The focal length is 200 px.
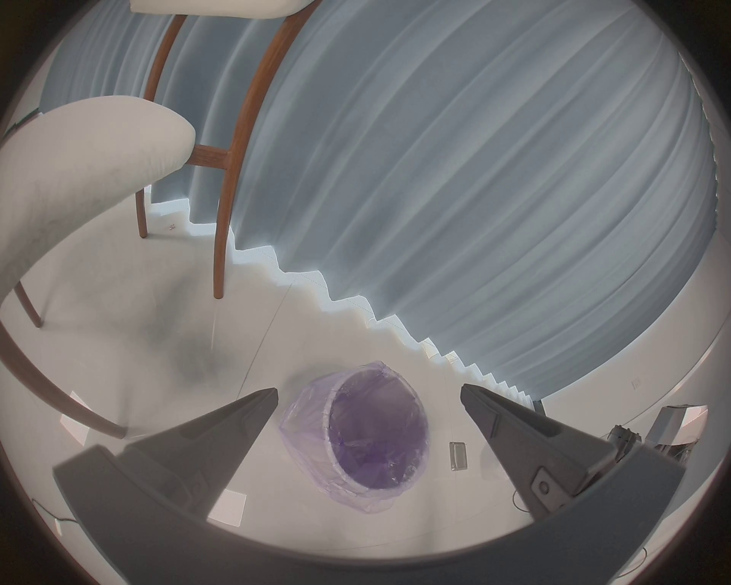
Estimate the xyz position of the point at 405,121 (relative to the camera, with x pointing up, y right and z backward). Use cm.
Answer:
(40.3, 9.4, -37.1)

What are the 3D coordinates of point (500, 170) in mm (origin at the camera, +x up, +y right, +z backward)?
(339, 376, -427)

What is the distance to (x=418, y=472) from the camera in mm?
266

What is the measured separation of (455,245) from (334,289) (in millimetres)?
424

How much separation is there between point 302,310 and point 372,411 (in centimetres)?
37.9

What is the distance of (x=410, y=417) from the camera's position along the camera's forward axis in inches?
14.08

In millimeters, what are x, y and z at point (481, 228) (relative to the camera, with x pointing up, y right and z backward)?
(184, 332, -504)

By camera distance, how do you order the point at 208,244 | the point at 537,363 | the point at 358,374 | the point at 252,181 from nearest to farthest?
the point at 358,374 < the point at 252,181 < the point at 208,244 < the point at 537,363

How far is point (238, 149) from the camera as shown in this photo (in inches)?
9.00

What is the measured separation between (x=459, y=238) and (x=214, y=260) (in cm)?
65.9

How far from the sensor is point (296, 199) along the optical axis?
0.553m

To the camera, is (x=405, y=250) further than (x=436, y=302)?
No

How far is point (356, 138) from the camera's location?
0.373 metres

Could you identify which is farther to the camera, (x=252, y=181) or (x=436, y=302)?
(x=436, y=302)

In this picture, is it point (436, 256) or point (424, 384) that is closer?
point (436, 256)

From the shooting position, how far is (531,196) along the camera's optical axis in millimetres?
403

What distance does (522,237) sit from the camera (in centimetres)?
52.4

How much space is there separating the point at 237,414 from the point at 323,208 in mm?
519

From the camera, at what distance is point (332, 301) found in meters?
0.743

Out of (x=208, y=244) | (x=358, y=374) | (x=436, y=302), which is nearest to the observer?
(x=358, y=374)

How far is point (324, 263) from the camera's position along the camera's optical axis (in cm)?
71.5

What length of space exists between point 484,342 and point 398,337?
456mm

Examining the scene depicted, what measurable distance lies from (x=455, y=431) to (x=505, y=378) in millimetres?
636
